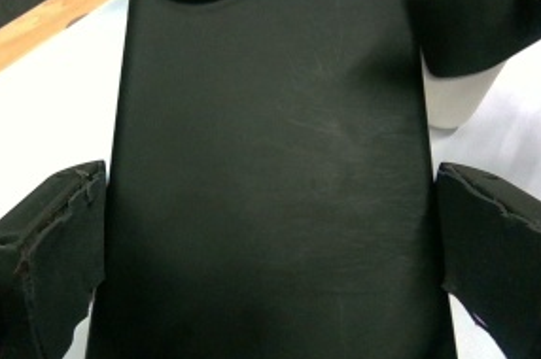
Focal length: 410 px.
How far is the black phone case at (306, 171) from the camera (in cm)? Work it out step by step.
True span ~ 6.8 cm
Endpoints: (112, 171), (430, 171)
Apparent span = 430 - 112 = 318 px
Depth = focal length * true span / apparent span = 410 * 6.8 / 318 = 8.8 cm
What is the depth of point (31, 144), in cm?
31.1
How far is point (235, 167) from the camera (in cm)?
8.7
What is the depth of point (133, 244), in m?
0.083
